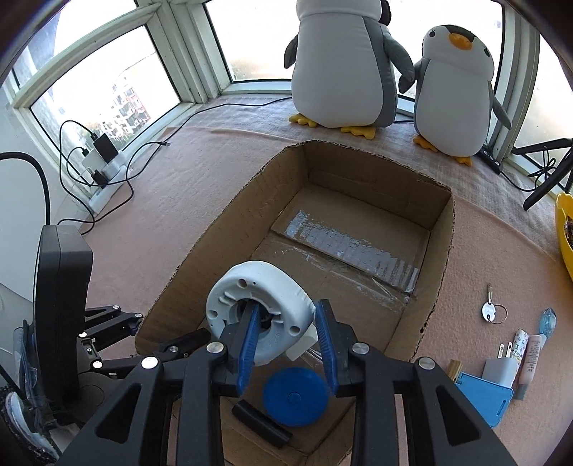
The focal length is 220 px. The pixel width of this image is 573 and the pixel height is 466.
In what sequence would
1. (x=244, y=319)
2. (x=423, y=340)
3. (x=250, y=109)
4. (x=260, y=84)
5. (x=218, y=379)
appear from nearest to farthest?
(x=218, y=379), (x=244, y=319), (x=423, y=340), (x=250, y=109), (x=260, y=84)

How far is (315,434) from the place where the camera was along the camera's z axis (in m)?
0.131

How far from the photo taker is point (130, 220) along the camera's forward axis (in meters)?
0.309

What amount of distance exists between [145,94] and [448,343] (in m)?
0.765

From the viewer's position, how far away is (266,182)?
0.684 ft

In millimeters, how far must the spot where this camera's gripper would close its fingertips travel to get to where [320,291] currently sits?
70

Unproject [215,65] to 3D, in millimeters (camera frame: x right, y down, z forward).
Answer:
(-194, -492, 420)

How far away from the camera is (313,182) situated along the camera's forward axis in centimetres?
25.4

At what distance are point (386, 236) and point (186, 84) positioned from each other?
0.635m

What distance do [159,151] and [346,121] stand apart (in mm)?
396

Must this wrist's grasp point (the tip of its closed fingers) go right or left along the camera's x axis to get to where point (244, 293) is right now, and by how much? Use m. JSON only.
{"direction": "left", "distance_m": 0.023}

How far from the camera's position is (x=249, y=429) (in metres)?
0.133

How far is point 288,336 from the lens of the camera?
0.111m

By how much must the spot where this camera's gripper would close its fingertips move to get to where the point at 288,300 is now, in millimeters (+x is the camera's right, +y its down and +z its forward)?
(-1, -11, -19)

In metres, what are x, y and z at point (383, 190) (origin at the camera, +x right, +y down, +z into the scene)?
(0.098, -0.059, 0.205)

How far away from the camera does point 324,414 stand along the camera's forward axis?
140 mm

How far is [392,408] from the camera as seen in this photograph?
0.046 m

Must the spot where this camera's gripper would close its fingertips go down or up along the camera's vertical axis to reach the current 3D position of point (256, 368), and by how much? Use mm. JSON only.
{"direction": "down", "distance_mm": 65}

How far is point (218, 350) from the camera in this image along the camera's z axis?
7.6cm

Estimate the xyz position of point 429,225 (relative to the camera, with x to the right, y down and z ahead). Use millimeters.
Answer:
(145, -24, 193)

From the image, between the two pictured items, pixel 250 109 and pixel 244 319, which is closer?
pixel 244 319

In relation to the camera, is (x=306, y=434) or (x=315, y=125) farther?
(x=315, y=125)

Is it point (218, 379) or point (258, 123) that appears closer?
point (218, 379)

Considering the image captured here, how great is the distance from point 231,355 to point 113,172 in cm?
50.2

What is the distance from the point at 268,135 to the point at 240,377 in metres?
0.357

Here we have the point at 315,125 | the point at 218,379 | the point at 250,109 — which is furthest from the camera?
the point at 250,109

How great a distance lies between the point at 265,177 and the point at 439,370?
0.658 ft
